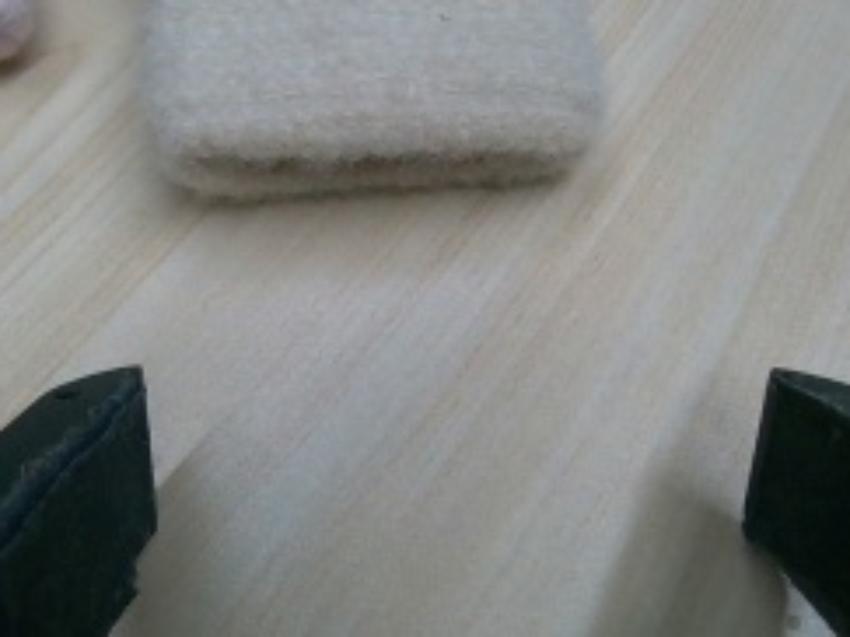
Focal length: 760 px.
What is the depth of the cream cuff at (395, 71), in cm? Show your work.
True span: about 7.2 cm
Edge pixels: (145, 71), (599, 71)
Span in the image = 599 - 145 = 454 px
Distance = focal length * true span / span in the image = 760 * 7.2 / 454 = 12.1 cm
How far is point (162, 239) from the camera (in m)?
0.126
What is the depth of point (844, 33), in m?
0.150
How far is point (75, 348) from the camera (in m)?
0.116
